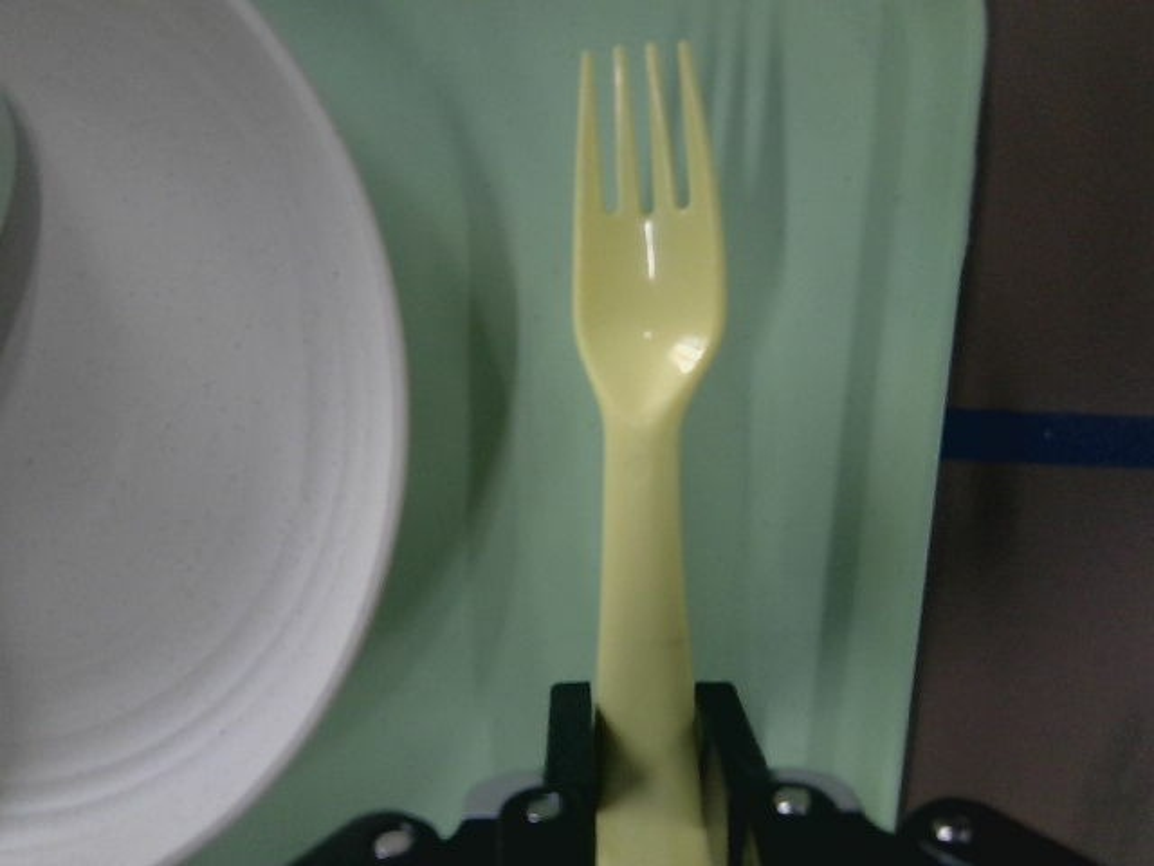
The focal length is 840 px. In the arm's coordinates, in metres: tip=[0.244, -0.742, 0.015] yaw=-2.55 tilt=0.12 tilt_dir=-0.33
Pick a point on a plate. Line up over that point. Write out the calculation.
Plate: at (202, 368)
Going straight down, the gripper lands at: (643, 737)
Gap right in the image ≈ -0.086 m
Gap up in the image ≈ 0.073 m
Image right, in the arm's axes = (cos(yaw), sin(yaw)) = (cos(-2.55), sin(-2.55)) = (-0.830, -0.558)
Image up, in the arm's axes = (-sin(yaw), cos(yaw)) = (0.558, -0.830)
Move = gap right × image right + gap up × image up = -0.086 × (-0.830, -0.558) + 0.073 × (0.558, -0.830) = (0.112, -0.013) m
Target = tip + move = (0.244, -0.742) + (0.112, -0.013) = (0.356, -0.755) m
Length of the move = √(0.112² + (-0.013)²) = 0.113 m
Lined up before the move (within 0.02 m)? 0.113 ≥ 0.02, so no
